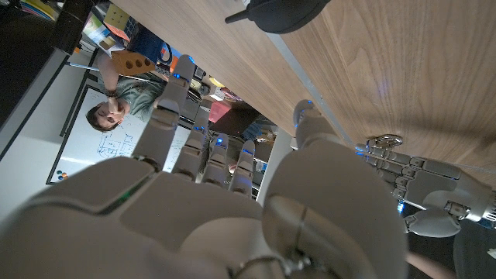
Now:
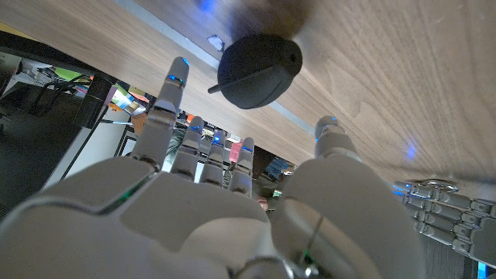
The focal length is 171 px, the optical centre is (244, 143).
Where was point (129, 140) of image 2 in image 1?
[90, 90]
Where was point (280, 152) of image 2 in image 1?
[266, 109]
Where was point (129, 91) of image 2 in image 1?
[104, 22]
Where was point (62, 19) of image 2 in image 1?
out of view
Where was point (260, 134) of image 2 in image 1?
[253, 84]
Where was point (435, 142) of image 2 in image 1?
[400, 93]
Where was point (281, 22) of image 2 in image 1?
out of view
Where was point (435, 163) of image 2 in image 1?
[394, 116]
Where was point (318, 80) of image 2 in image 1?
[332, 21]
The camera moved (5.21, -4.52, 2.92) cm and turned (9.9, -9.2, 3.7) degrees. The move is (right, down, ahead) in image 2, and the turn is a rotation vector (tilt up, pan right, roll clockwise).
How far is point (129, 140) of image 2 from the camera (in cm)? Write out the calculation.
In image 1: (90, 90)
Lens distortion: small
Corrected for the turn = (90, 90) rotated by (-9.9, 9.2, -3.7) degrees = (136, 133)
Shift in x = 136 - 129 = 7 px, too small to triangulate
Depth: about 160.3 cm
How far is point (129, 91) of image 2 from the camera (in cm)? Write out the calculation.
In image 1: (104, 22)
Lens distortion: small, but non-square pixels can throw off triangulation
Depth: about 58.4 cm
